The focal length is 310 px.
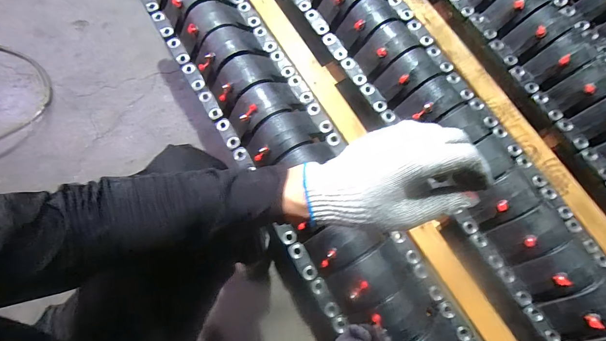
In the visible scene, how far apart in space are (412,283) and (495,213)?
0.231m

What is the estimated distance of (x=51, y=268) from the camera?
0.251 m

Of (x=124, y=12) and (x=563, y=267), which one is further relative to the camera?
(x=124, y=12)

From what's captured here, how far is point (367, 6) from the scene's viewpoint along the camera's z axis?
2.466ft

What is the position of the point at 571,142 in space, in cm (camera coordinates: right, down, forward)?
(63.1, -6.5, 74.0)

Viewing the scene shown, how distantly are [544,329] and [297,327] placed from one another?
0.519 m

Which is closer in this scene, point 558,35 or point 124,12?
point 558,35

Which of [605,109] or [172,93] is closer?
[605,109]

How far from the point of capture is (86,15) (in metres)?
1.063

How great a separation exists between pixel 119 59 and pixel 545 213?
122.5cm

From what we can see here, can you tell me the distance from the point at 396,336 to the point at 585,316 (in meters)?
0.364

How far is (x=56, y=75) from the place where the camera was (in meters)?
0.954

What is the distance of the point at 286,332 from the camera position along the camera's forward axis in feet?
2.465

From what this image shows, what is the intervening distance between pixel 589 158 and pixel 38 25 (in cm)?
163.2

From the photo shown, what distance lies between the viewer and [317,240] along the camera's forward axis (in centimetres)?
63.4

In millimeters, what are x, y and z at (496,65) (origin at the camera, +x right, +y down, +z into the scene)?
(485, -263, 792)

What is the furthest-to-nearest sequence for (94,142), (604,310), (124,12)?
(124,12), (94,142), (604,310)

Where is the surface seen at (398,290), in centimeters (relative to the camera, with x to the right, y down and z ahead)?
(17.9, 22.6, 57.7)

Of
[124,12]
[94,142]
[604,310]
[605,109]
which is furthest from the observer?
[124,12]

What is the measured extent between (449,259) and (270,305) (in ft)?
1.462

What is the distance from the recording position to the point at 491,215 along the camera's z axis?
2.152 ft

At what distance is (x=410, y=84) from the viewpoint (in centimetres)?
69.5

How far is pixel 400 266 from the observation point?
0.615 meters
